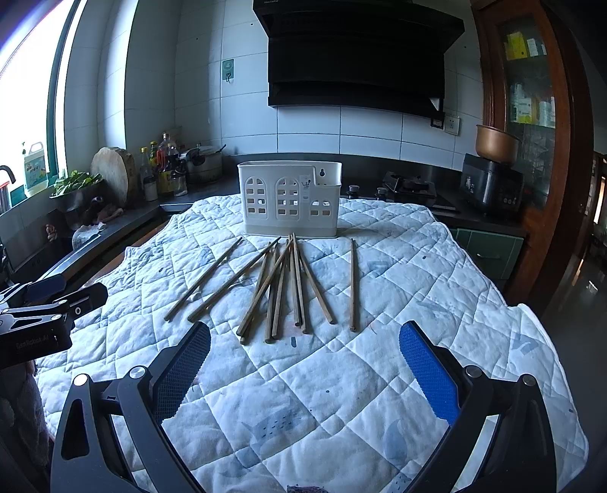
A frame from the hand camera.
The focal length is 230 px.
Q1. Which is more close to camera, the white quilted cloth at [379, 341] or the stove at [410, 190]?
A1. white quilted cloth

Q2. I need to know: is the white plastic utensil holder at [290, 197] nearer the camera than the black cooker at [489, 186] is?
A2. yes

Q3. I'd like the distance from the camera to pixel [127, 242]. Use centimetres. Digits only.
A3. 64.2

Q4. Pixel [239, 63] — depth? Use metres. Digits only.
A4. 0.902

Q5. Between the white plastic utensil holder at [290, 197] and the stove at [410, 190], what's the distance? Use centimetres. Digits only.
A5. 67.7

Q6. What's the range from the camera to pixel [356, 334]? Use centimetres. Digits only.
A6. 24.5

